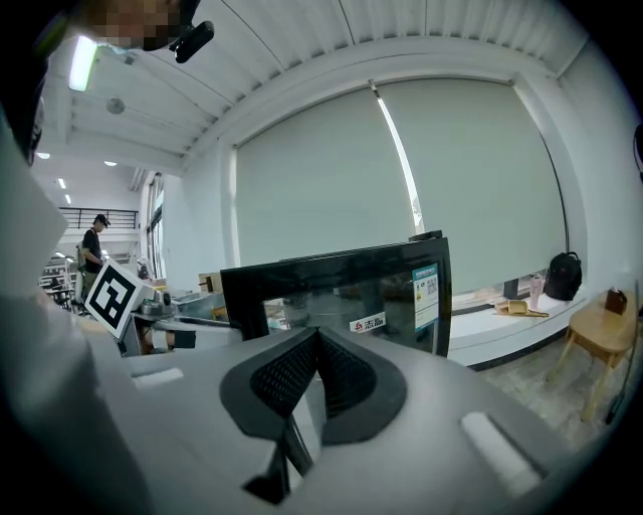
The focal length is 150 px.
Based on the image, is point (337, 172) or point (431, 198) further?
point (337, 172)

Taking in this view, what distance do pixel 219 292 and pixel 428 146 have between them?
2139mm

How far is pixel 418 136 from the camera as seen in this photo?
82.9 centimetres

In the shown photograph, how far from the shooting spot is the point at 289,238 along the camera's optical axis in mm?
1264

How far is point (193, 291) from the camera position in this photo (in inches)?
64.97

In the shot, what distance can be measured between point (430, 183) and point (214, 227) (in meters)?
1.92

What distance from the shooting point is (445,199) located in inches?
32.05

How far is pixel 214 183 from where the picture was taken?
1362 millimetres

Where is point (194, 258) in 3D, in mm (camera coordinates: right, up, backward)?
(-1569, -54, -1575)

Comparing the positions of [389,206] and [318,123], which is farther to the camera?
[318,123]

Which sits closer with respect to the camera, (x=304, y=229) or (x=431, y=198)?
(x=431, y=198)

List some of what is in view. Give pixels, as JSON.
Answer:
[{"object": "door", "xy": [332, 286]}]

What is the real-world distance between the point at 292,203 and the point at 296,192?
9.9 cm

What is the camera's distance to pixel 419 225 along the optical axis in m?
0.92

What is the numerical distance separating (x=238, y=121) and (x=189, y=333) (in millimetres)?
1961

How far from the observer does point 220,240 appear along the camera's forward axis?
134.0 centimetres

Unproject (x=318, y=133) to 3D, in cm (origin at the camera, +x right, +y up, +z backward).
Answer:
(-1.5, 103.9, -111.4)

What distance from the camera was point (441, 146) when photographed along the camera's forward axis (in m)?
0.78
